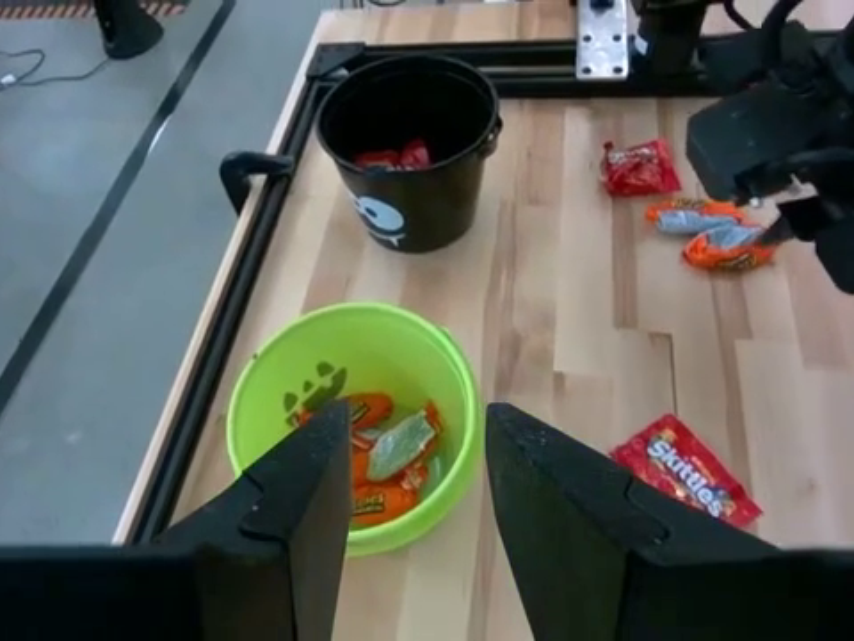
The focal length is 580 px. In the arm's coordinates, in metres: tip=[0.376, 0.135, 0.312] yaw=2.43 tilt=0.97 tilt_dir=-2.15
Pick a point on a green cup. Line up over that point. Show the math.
Green cup: at (356, 348)
Where the gripper would land: (477, 635)
Offset right in the image ≈ -0.063 m
Offset up in the image ≈ 0.171 m
Image right, in the arm's axes = (cos(yaw), sin(yaw)) = (cos(2.43), sin(2.43)) = (-0.757, 0.653)
Image up, in the arm's axes = (-sin(yaw), cos(yaw)) = (-0.653, -0.757)
Move = offset right * image right + offset up * image up = -0.063 * (-0.757, 0.653) + 0.171 * (-0.653, -0.757) = (-0.064, -0.171) m
Target = tip + move = (0.376, 0.135) + (-0.064, -0.171) = (0.312, -0.036) m
Distance to move = sqrt((-0.064)^2 + (-0.171)^2) = 0.183 m
Lined up to begin with (within 0.02 m)? 0.183 >= 0.02, so no
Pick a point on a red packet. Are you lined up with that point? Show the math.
Red packet: at (666, 454)
Where the gripper would land: (477, 635)
Offset right in the image ≈ 0.140 m
Offset up in the image ≈ 0.106 m
Image right, in the arm's axes = (cos(yaw), sin(yaw)) = (cos(2.43), sin(2.43)) = (-0.757, 0.653)
Image up, in the arm's axes = (-sin(yaw), cos(yaw)) = (-0.653, -0.757)
Move = offset right * image right + offset up * image up = 0.140 * (-0.757, 0.653) + 0.106 * (-0.653, -0.757) = (-0.175, 0.011) m
Target = tip + move = (0.376, 0.135) + (-0.175, 0.011) = (0.201, 0.146) m
Distance to move = sqrt((-0.175)^2 + 0.011^2) = 0.175 m
Lined up (within 0.02 m)? 0.175 >= 0.02, so no
